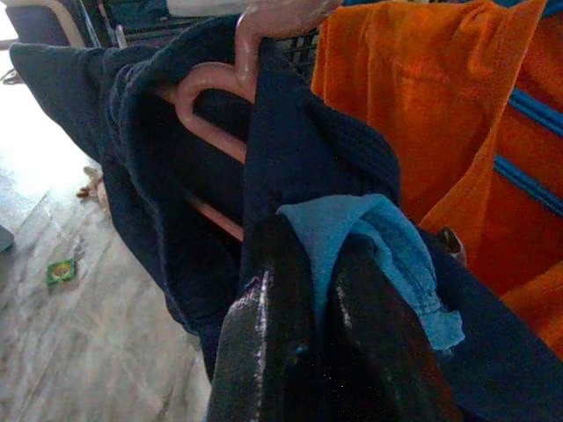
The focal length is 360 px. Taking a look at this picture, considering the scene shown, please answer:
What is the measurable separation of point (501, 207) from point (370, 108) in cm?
11.7

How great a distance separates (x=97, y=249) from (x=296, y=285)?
1.06 metres

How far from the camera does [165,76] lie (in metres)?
0.13

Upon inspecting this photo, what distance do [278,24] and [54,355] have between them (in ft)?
3.04

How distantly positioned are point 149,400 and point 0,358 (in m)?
0.36

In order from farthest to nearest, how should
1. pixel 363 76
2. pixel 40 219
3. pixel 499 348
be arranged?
pixel 40 219 → pixel 363 76 → pixel 499 348

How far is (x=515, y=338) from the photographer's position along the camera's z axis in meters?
0.10

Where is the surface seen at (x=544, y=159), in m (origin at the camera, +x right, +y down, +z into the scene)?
(0.151, -0.030, 0.203)

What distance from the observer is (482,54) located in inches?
7.99

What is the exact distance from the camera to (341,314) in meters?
0.06

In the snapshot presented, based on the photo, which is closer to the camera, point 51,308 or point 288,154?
point 288,154

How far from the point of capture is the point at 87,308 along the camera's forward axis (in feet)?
2.83

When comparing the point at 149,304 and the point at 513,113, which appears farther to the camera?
the point at 149,304

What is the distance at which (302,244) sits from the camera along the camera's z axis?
7.9 centimetres

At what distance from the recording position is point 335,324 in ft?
0.21

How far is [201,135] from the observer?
13.9 cm

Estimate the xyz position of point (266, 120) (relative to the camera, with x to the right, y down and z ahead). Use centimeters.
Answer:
(-0.5, -2.8, 11.0)

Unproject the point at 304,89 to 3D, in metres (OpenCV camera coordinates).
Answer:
(0.007, -0.039, 0.112)

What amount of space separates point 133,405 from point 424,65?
794 millimetres

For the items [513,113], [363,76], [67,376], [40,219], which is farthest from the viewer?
[40,219]

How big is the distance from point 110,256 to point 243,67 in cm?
98.6

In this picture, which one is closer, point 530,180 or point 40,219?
point 530,180

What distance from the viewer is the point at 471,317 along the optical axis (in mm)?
106
